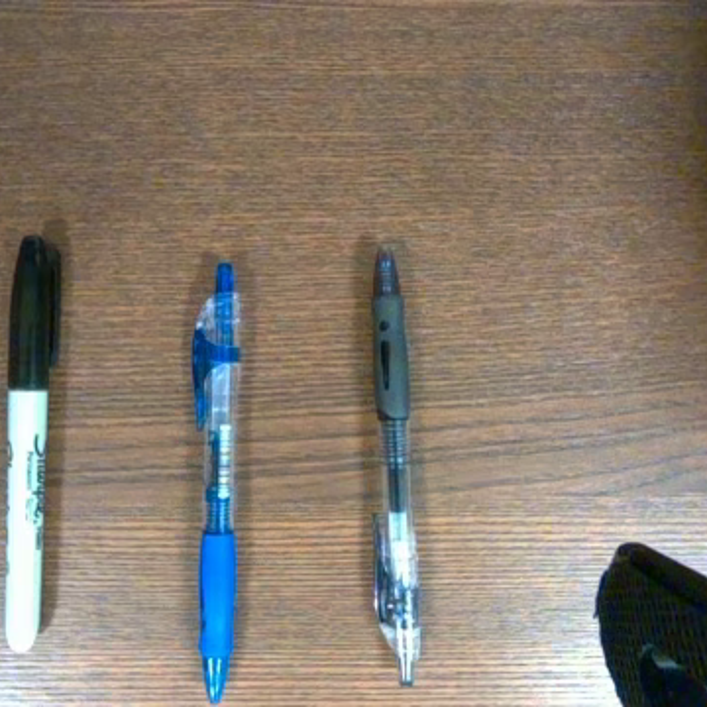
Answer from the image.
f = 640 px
Gripper needs to go left or right to reach the blue pen at (217, 472)?
left
camera to the black-capped white marker at (26, 436) distance pls
Use centimetres. A rough figure will do. Say it as you would aloud.
twenty centimetres
How far across, left or right, is the black-capped white marker at (26, 436) from the jaws (centimetres)? A rough figure will do. Say it as you would aloud.
left: nine centimetres
After going 4.8 centimetres forward, am I still short of the blue pen at (217, 472)? True or false?
true
